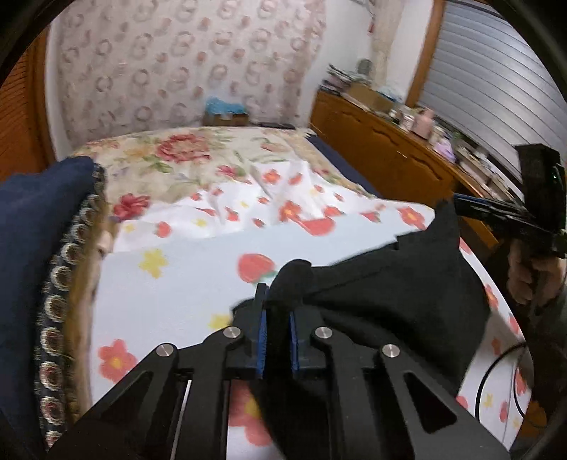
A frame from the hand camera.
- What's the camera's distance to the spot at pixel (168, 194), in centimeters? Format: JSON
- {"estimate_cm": 61.1}
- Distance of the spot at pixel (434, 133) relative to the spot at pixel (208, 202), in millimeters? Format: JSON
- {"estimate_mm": 1579}
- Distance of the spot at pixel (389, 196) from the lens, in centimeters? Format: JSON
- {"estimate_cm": 137.5}
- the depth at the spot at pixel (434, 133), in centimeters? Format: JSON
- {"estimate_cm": 113.8}
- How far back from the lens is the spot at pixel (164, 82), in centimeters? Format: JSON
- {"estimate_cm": 119.3}
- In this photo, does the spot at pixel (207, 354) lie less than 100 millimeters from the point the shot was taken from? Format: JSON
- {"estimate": true}
